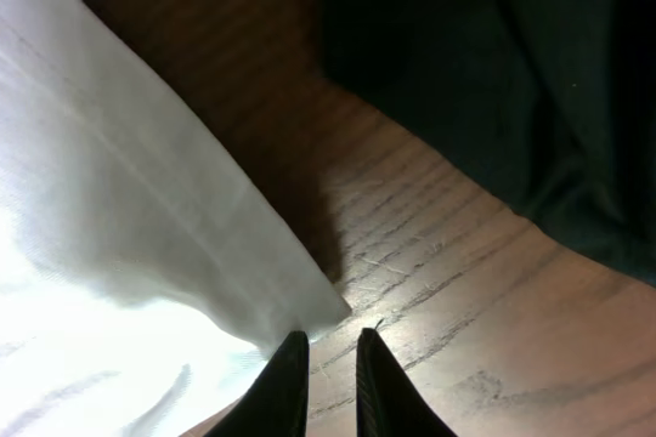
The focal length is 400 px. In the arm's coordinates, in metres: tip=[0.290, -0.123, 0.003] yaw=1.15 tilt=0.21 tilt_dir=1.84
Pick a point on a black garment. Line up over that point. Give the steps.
Black garment: pixel (559, 91)
Where the gripper would land: (323, 325)
Error right in the picture ≈ 0.050 m
Error up in the picture ≈ 0.063 m
Picture right, in the arm's axes = (cos(yaw), sin(yaw)) = (cos(1.15), sin(1.15)) = (0.408, 0.913)
Picture up, in the arm's axes = (-sin(yaw), cos(yaw)) = (-0.913, 0.408)
Move = error right × picture right + error up × picture up = 0.050 × (0.408, 0.913) + 0.063 × (-0.913, 0.408) = (-0.037, 0.071) m
Goal = tip + move = (0.290, -0.123) + (-0.037, 0.071) = (0.253, -0.052) m
Distance to move = √((-0.037)² + 0.071²) = 0.080 m
Lined up before the move (within 0.02 m)? 0.080 ≥ 0.02, so no
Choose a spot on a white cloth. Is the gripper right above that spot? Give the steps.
White cloth: pixel (130, 262)
Where the gripper would land: (323, 325)
Error right in the picture ≈ -0.048 m
Error up in the picture ≈ 0.021 m
Picture right, in the arm's axes = (cos(yaw), sin(yaw)) = (cos(1.15), sin(1.15)) = (0.408, 0.913)
Picture up, in the arm's axes = (-sin(yaw), cos(yaw)) = (-0.913, 0.408)
Move = error right × picture right + error up × picture up = -0.048 × (0.408, 0.913) + 0.021 × (-0.913, 0.408) = (-0.039, -0.035) m
Goal = tip + move = (0.290, -0.123) + (-0.039, -0.035) = (0.251, -0.158) m
Distance to move = √((-0.039)² + (-0.035)²) = 0.052 m
Lined up (within 0.02 m)? 0.052 ≥ 0.02, so no
